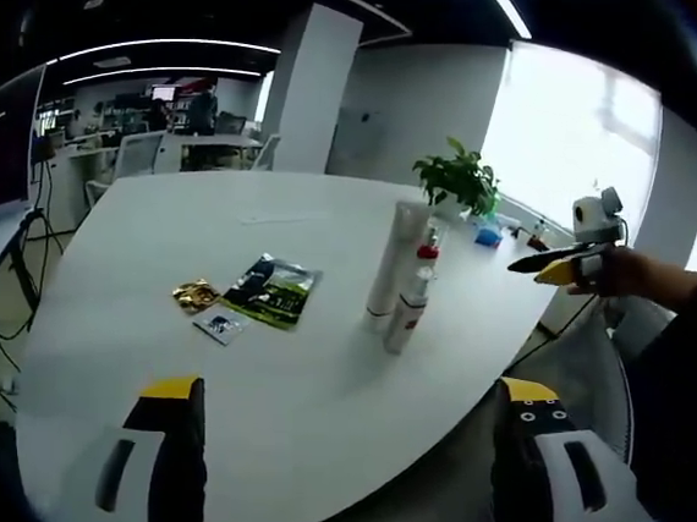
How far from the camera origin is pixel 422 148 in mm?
2755

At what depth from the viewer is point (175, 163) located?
5.812 ft

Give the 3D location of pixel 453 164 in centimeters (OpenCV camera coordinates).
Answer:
(44.9, -41.8, 99.8)

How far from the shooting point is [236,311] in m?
0.33

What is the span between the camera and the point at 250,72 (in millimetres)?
4487

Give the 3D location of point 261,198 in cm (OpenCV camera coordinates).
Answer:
(-27.4, -19.6, 76.5)

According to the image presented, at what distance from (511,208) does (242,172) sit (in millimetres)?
2273

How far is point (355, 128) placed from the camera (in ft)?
11.54

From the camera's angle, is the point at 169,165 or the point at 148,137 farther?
the point at 169,165

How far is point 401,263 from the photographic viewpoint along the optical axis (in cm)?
31.4

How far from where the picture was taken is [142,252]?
37.7 cm

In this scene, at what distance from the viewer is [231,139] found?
238.2 cm

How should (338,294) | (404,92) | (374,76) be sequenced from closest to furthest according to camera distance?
(338,294) < (404,92) < (374,76)

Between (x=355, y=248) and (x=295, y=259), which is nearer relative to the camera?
(x=295, y=259)

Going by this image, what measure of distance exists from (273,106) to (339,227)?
111.17 inches

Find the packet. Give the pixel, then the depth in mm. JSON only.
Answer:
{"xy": [269, 294], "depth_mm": 376}

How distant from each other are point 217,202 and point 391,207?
664 mm

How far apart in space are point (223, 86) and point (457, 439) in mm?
6592
